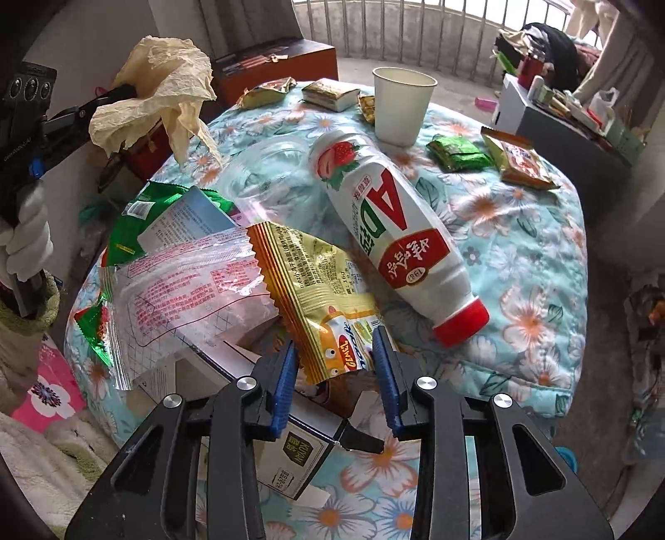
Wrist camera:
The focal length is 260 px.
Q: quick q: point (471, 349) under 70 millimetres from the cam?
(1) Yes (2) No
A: (2) No
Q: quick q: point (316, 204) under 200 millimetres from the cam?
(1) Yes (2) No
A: (2) No
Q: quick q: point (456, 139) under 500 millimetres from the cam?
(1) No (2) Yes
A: (2) Yes
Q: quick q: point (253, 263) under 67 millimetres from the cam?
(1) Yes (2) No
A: (2) No
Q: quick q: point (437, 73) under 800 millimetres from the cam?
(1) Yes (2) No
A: (2) No
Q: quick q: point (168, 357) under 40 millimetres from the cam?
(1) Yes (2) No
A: (2) No
